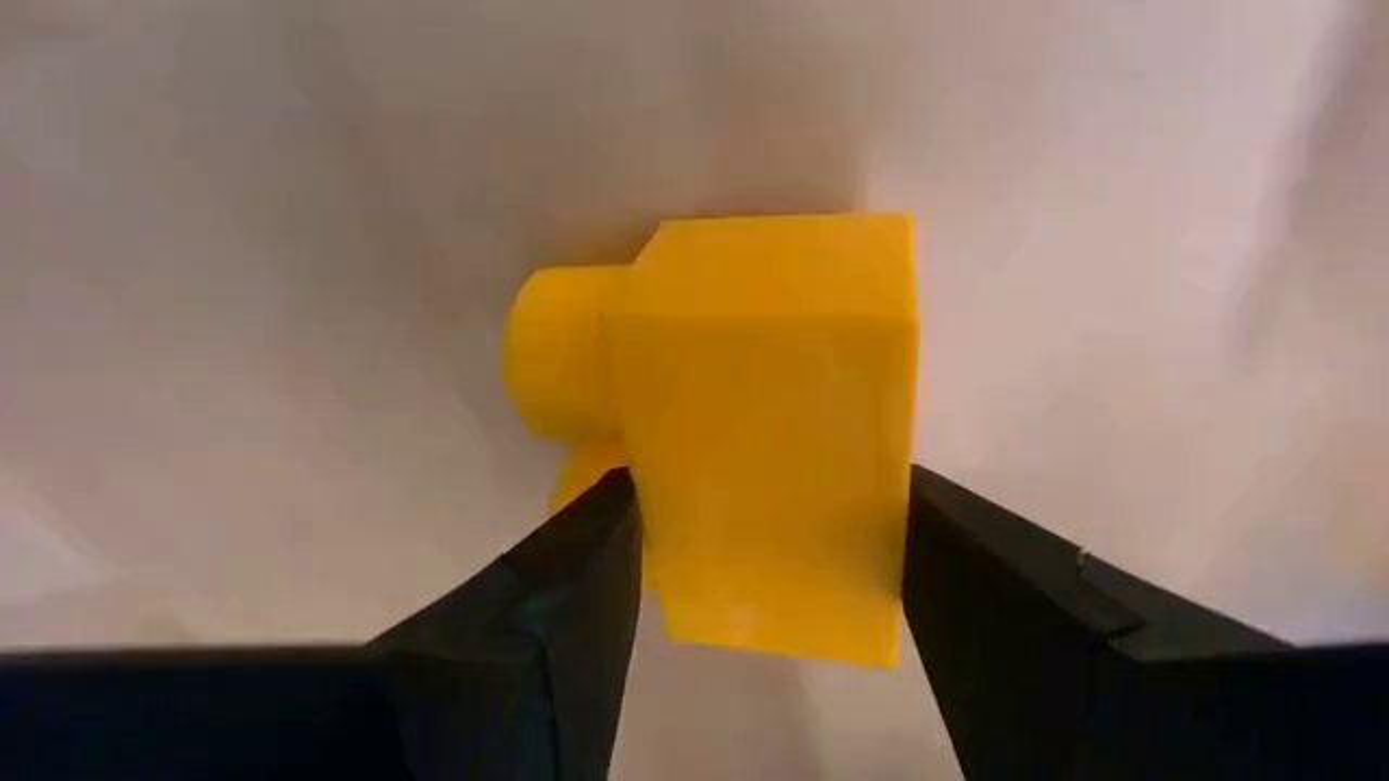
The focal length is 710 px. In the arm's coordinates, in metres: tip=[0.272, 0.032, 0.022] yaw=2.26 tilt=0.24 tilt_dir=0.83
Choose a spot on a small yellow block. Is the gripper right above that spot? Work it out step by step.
Small yellow block: pixel (758, 424)
Where the gripper would land: (760, 511)
Offset right in the image ≈ -0.003 m
Offset up in the image ≈ 0.023 m
Image right, in the arm's axes = (cos(yaw), sin(yaw)) = (cos(2.26), sin(2.26)) = (-0.636, 0.772)
Image up, in the arm's axes = (-sin(yaw), cos(yaw)) = (-0.772, -0.636)
Move = offset right × image right + offset up × image up = -0.003 × (-0.636, 0.772) + 0.023 × (-0.772, -0.636) = (-0.016, -0.017) m
New position = tip + move = (0.272, 0.032) + (-0.016, -0.017) = (0.256, 0.015) m
Length of the move = √((-0.016)² + (-0.017)²) = 0.023 m
Lined up (within 0.02 m)? 0.023 ≥ 0.02, so no
